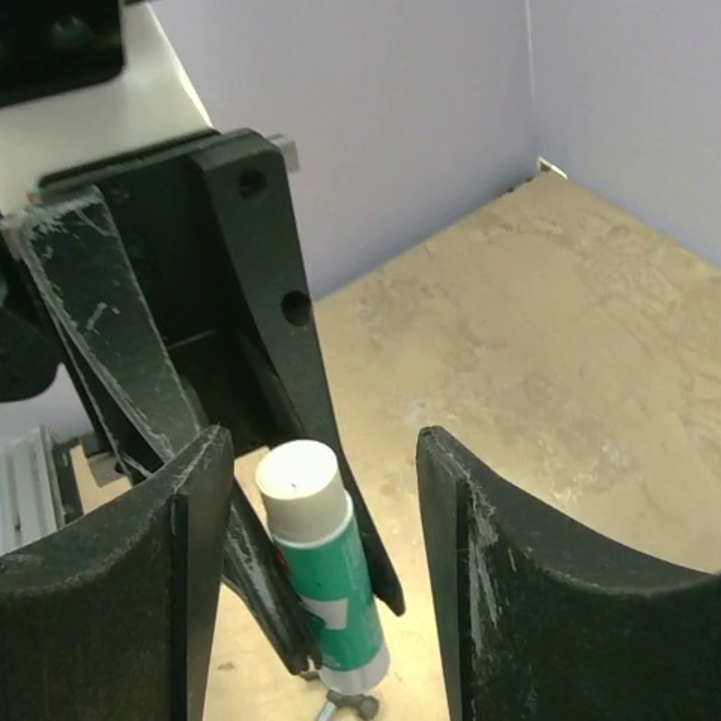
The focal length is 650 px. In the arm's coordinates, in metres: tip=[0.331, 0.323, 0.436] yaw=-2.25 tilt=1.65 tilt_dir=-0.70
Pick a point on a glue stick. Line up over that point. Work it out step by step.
Glue stick: pixel (308, 503)
Going straight down, the gripper lands at: (323, 484)
Error right in the image ≈ -0.001 m
Error up in the image ≈ -0.012 m
Image right, in the arm's axes = (cos(yaw), sin(yaw)) = (cos(-2.25), sin(-2.25)) = (-0.628, -0.778)
Image up, in the arm's axes = (-sin(yaw), cos(yaw)) = (0.778, -0.628)
Move = error right · image right + error up · image up = -0.001 · (-0.628, -0.778) + (-0.012) · (0.778, -0.628) = (-0.009, 0.008) m
New position = tip + move = (0.331, 0.323) + (-0.009, 0.008) = (0.322, 0.331) m
Length of the move = √((-0.009)² + 0.008²) = 0.012 m
Lined up to begin with (within 0.02 m)? 0.012 < 0.02, so yes
